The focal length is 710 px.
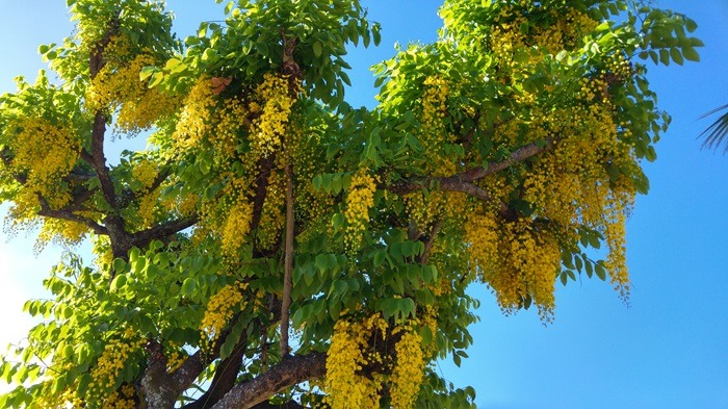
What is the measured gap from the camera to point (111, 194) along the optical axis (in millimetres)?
5188

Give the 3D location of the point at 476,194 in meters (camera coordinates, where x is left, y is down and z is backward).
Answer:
(-0.60, -0.06, -3.81)

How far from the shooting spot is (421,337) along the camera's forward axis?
11.5ft

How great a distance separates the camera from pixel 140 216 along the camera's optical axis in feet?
17.5

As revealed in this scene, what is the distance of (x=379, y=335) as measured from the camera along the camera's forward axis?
353 centimetres

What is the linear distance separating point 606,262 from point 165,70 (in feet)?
8.47

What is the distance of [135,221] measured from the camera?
17.5 feet

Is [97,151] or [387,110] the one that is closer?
[387,110]

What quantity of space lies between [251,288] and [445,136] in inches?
53.3

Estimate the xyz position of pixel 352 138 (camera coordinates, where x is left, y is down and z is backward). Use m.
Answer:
(0.06, -0.34, -3.64)

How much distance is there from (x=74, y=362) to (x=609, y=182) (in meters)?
3.05

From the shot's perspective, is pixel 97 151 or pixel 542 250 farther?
pixel 97 151

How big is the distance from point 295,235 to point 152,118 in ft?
5.12

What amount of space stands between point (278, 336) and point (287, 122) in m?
1.83

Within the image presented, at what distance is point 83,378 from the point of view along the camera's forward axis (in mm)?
3701

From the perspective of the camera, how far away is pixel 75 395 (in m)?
3.69

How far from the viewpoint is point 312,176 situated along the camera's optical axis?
3891 mm

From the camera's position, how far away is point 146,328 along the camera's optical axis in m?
3.71

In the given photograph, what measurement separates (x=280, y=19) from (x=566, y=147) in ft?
5.46

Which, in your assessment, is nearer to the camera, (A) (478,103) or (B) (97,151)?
(A) (478,103)

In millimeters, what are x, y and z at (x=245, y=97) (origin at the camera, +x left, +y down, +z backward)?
(643, -583, -3871)
